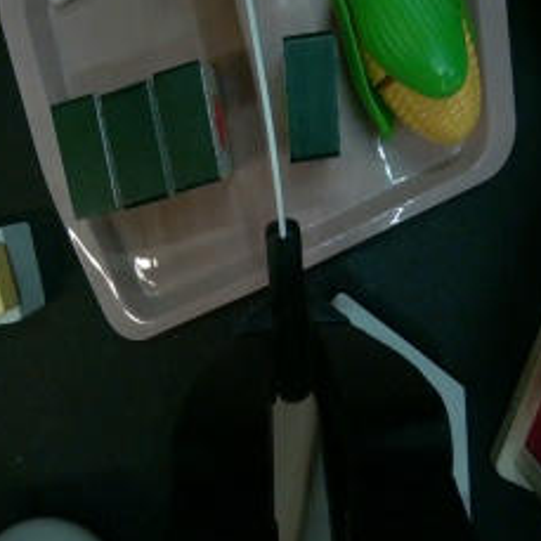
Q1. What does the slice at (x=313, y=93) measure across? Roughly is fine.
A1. Something like 2 cm.

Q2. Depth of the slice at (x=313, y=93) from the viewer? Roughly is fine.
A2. The depth is 15 cm.

